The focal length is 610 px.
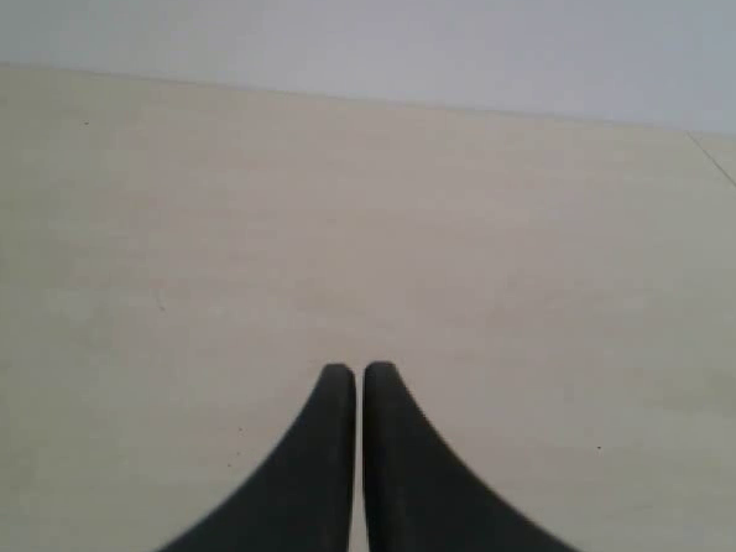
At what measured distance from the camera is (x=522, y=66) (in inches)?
24.24

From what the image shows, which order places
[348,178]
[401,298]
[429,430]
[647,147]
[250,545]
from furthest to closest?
[647,147] → [348,178] → [401,298] → [429,430] → [250,545]

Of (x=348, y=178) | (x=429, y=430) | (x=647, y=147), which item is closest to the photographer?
(x=429, y=430)

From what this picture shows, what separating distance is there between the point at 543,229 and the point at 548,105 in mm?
223

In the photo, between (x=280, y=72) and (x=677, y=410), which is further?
(x=280, y=72)

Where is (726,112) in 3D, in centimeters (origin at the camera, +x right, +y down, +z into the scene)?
(37.9, -17.4, 64.5)

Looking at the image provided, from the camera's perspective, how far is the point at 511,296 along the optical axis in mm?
414

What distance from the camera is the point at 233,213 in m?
0.458

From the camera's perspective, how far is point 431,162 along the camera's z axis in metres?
0.554

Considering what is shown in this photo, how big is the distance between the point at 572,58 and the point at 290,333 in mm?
432

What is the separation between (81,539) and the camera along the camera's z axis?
262 millimetres

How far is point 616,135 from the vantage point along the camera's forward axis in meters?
0.639

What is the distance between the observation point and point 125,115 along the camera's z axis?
565mm

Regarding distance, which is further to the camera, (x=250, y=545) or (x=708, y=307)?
(x=708, y=307)

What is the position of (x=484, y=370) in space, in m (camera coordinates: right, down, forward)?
(0.067, 0.055, 0.358)

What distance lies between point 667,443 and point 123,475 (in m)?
0.274

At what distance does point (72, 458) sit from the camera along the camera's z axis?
0.290m

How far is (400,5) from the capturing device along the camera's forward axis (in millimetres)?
578

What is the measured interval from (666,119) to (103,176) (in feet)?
1.848

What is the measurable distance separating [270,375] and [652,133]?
0.521 m

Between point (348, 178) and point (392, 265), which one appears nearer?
point (392, 265)

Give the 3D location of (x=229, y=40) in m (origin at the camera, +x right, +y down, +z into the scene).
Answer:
(-0.140, -0.237, 0.605)

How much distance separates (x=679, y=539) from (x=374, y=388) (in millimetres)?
253
